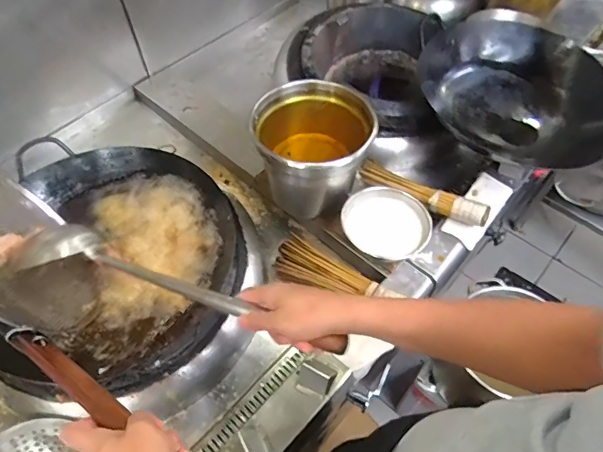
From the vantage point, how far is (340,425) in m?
1.328

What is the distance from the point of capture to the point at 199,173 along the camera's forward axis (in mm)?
815

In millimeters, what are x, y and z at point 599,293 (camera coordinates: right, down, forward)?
(1082, 246, 1595)

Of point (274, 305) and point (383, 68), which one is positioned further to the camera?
point (383, 68)

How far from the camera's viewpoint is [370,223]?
0.832 m

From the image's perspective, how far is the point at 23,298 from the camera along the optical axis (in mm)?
631

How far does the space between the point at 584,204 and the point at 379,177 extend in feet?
2.772

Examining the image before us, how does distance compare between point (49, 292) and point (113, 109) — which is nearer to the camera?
point (49, 292)

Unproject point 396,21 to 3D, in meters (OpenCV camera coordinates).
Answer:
(0.261, -0.560, 1.202)

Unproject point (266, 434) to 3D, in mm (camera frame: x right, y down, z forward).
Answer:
(-55, 330, 695)

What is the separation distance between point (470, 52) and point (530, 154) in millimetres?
318

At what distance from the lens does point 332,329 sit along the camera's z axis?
48.3 cm

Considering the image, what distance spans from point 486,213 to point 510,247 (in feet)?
3.120

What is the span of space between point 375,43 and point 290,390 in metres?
0.982

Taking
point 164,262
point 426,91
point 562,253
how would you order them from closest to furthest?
point 164,262 → point 426,91 → point 562,253

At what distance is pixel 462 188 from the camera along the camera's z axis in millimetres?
1030

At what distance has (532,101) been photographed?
100.5 centimetres

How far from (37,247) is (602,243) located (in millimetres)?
1833

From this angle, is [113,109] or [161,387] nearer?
[161,387]

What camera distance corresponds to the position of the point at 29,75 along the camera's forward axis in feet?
3.510

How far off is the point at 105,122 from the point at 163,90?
0.172 meters

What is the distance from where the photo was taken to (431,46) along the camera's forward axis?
1.023m

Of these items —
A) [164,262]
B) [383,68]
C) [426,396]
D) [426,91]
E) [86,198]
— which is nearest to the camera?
[164,262]
